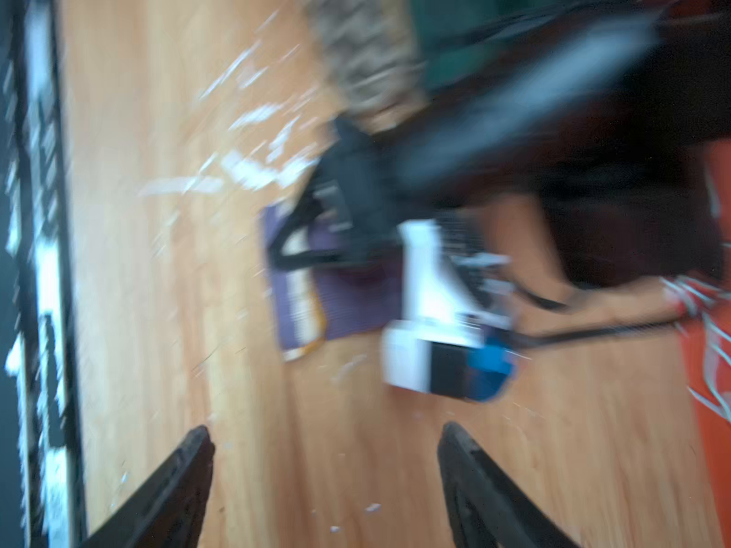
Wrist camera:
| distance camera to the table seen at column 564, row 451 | 35.7 cm. |
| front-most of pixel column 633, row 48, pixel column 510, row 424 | Pixel column 633, row 48. |
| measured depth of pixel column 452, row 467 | 9.1 cm. |
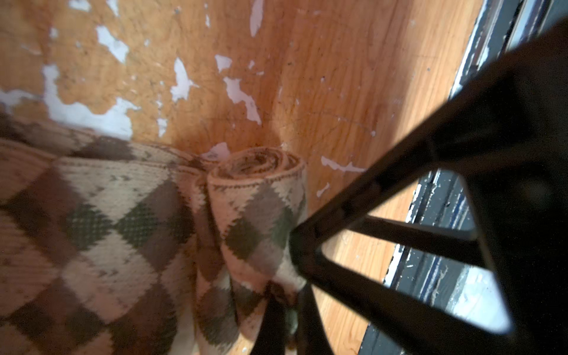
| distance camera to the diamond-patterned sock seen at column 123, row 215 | 6.9 cm. |
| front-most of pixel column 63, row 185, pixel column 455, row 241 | Pixel column 63, row 185. |
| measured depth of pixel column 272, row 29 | 8.6 cm. |
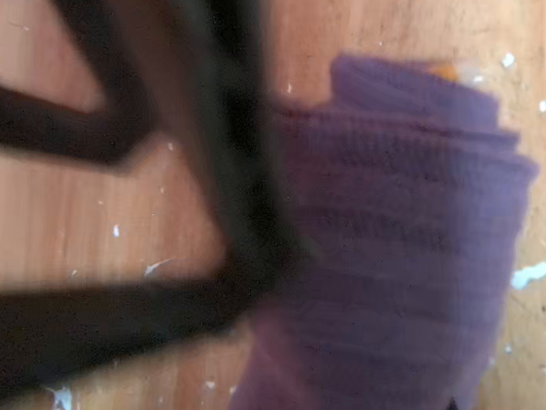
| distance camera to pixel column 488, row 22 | 10.6 cm. |
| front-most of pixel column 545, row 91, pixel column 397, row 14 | Pixel column 545, row 91. |
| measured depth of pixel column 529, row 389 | 10.8 cm. |
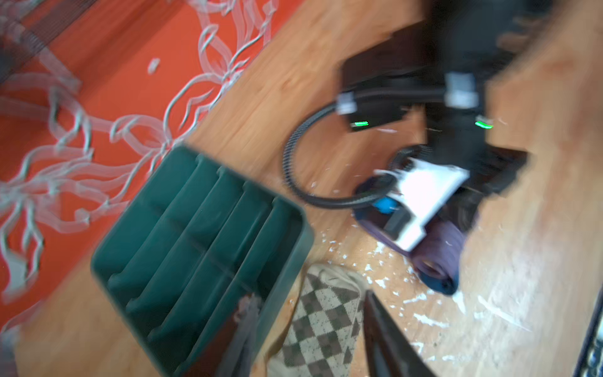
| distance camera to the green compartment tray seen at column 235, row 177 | 34.5 cm. |
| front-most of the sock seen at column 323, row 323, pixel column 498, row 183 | Pixel column 498, row 183. |
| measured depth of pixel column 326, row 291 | 29.4 cm. |
